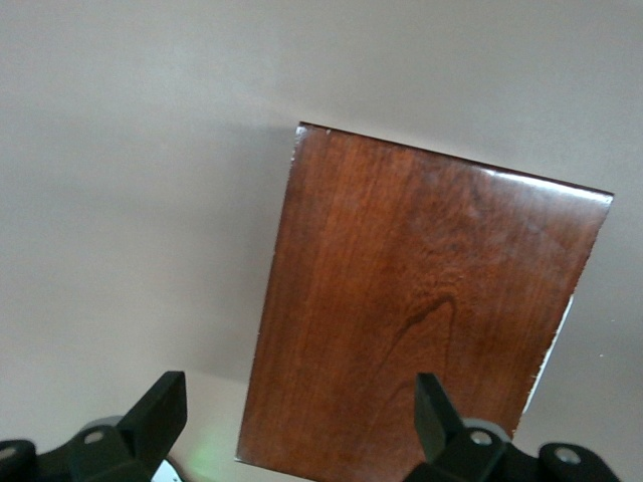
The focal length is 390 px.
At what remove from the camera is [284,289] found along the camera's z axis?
0.351 metres

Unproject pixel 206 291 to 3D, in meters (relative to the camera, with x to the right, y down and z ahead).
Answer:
(-0.180, 0.071, 0.593)

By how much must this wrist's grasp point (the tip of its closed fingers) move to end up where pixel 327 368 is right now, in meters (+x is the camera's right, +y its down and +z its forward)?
(0.013, 0.053, 0.202)

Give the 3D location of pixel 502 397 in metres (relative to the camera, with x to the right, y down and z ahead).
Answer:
(0.165, 0.141, 0.358)

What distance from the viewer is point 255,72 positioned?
20.06 inches

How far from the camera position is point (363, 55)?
492 millimetres

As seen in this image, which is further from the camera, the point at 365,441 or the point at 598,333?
the point at 598,333

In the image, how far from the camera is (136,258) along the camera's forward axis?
1.936 ft

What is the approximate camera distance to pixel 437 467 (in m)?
0.088

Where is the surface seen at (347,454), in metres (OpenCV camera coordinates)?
(0.023, 0.210, 0.389)

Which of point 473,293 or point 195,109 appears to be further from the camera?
point 195,109

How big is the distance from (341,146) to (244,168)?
25.9 cm

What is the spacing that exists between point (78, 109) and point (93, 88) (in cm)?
3.8

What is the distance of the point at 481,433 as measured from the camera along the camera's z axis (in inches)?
4.11

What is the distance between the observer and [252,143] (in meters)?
0.532

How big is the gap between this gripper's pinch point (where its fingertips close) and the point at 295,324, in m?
0.195

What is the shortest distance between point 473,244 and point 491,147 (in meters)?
0.239

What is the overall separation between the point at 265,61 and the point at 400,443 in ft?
1.561

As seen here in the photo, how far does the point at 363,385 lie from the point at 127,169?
1.458 feet

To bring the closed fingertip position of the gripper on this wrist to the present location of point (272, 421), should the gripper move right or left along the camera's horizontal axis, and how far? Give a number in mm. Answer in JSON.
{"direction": "left", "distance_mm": 41}

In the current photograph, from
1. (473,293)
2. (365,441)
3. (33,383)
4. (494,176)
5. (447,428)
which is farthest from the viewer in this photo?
(33,383)

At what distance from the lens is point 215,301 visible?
595 millimetres

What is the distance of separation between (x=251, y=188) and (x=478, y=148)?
1.018ft

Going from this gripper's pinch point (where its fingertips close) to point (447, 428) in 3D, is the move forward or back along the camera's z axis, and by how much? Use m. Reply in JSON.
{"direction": "back", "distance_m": 0.048}

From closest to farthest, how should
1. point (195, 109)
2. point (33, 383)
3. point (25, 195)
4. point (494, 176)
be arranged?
point (494, 176) → point (195, 109) → point (25, 195) → point (33, 383)

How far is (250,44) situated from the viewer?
50.1 cm

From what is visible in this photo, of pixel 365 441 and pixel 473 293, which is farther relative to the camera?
pixel 365 441
